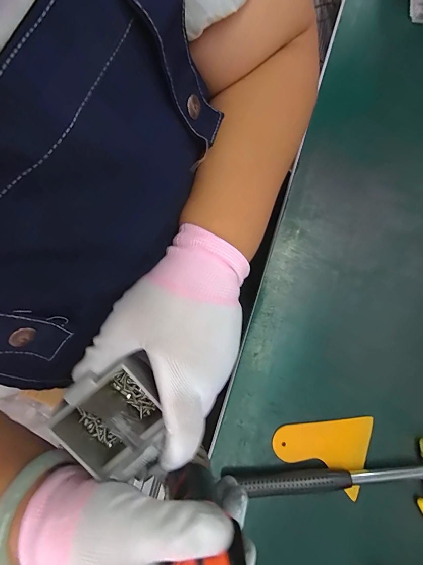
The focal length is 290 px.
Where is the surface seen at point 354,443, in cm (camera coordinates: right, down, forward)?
(15.7, 17.7, 31.5)

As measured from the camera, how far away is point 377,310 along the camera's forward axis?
1.138ft

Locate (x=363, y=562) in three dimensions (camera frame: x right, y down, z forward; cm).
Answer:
(15.8, 29.1, 29.8)

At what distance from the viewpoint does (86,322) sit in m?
0.19

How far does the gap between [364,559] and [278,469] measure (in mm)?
126

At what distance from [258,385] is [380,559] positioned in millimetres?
210

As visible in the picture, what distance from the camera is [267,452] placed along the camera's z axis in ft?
1.03

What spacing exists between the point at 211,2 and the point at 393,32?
451mm

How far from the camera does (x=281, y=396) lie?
32.5cm

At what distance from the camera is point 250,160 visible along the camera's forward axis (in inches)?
8.76

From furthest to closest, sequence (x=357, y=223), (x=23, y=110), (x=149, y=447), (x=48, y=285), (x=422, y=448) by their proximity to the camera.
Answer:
(x=357, y=223), (x=422, y=448), (x=149, y=447), (x=48, y=285), (x=23, y=110)

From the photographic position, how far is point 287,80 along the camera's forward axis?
0.22 meters

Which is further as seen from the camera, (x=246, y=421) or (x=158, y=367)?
(x=246, y=421)

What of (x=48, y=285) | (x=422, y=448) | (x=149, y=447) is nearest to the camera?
(x=48, y=285)

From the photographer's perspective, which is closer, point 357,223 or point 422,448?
point 422,448

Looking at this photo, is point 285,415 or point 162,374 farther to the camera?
point 285,415

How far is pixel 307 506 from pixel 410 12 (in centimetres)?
66.0

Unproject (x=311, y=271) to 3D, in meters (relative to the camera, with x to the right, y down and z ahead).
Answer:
(0.124, -0.014, 0.358)

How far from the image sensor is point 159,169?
0.18 metres

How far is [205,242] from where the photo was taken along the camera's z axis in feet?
0.64

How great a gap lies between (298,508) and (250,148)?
37.5 cm

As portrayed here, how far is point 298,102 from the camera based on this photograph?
221 millimetres

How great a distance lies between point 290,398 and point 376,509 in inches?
5.75
